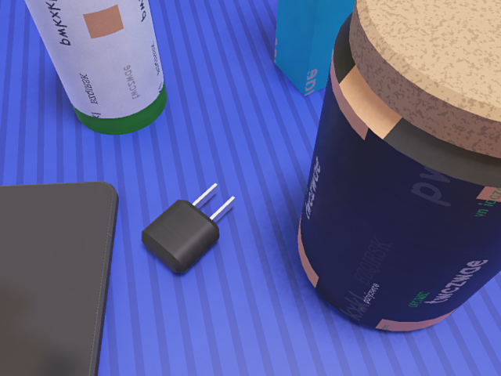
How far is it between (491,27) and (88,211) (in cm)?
19.8

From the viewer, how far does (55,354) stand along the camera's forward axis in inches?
7.82

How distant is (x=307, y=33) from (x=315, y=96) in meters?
0.047

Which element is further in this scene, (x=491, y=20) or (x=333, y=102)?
(x=333, y=102)

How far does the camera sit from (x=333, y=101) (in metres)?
0.138

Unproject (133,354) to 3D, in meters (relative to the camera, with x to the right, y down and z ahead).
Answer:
(-0.053, 0.075, 0.207)

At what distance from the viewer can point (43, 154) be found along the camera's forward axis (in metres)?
0.270

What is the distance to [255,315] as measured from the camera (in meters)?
0.217

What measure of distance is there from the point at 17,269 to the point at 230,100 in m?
0.157

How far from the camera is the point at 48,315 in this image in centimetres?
20.8

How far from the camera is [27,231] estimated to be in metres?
0.232

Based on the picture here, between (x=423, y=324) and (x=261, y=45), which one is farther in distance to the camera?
(x=261, y=45)

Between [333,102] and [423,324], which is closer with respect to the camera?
[333,102]

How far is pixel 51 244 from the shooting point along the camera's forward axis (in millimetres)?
228

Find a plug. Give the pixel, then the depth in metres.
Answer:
(184, 232), 0.224 metres

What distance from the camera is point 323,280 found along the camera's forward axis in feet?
0.668

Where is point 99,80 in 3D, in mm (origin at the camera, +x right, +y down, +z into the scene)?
(-80, -57, 241)

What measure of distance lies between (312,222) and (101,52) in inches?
5.31
